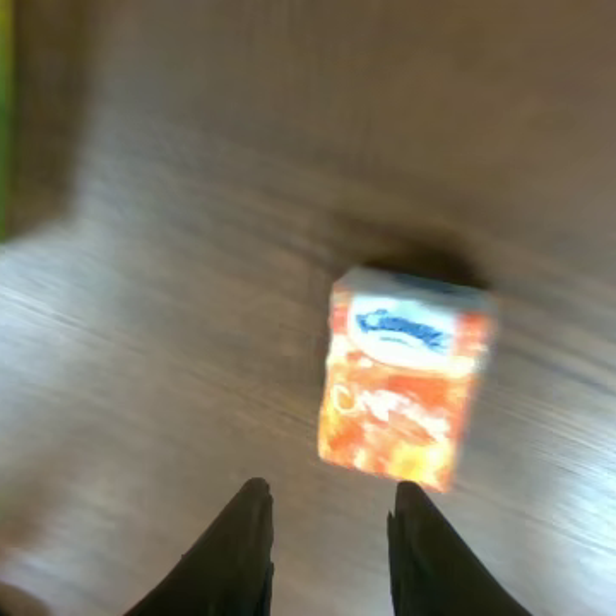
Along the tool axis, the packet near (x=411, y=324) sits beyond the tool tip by 3 inches.
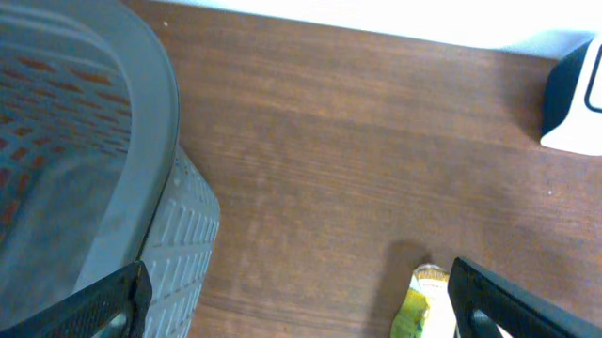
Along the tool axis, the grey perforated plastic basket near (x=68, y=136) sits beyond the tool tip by 10 inches.
